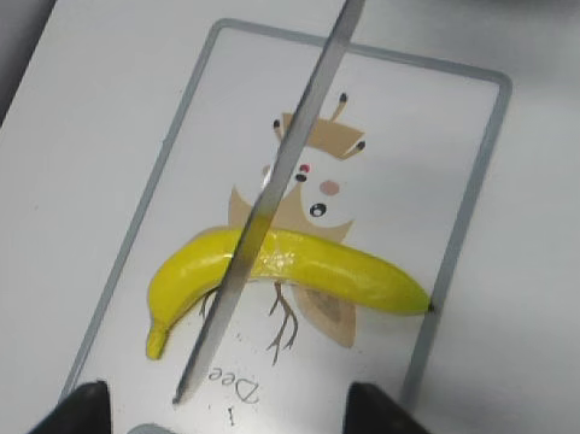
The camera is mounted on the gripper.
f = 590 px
Cutting away the image from the bottom up, is the banana at (x=357, y=270) gone before the knife at (x=273, y=204)?
Answer:
Yes
If the photo were rotated 90 degrees clockwise, which would be further left: the banana at (x=357, y=270) or the knife at (x=273, y=204)?
Answer:
The banana
